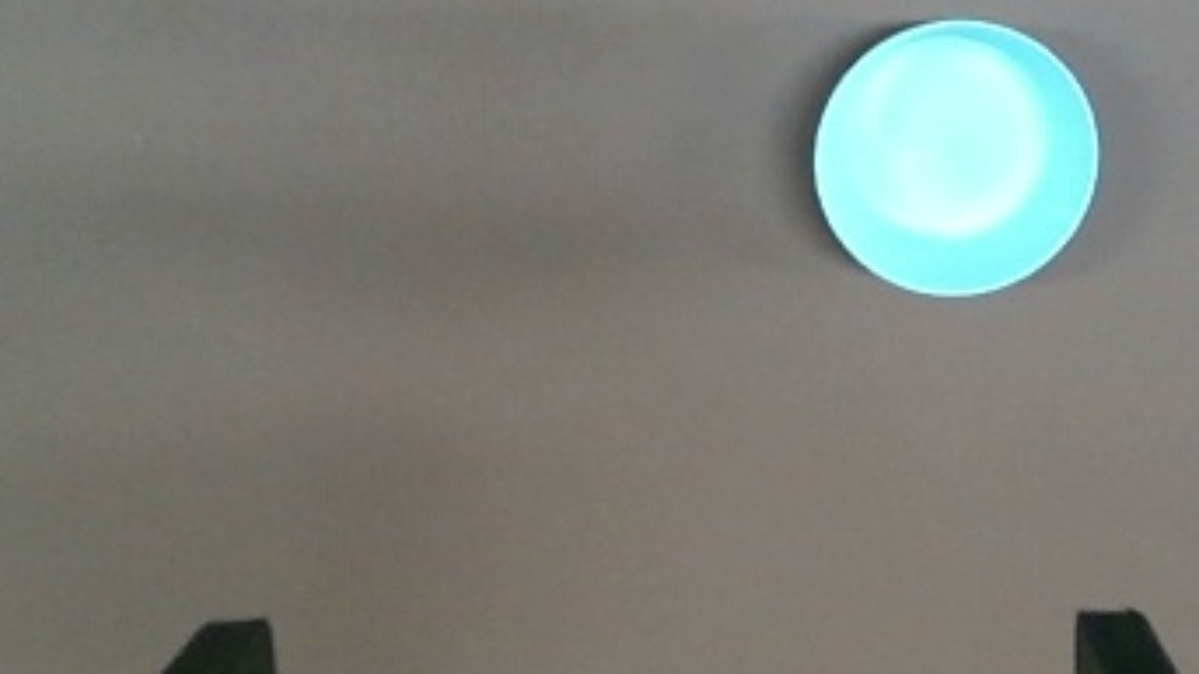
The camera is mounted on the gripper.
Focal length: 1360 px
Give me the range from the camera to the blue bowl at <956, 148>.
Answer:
I'd estimate 23.7 inches.
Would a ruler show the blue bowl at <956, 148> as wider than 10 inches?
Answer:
No
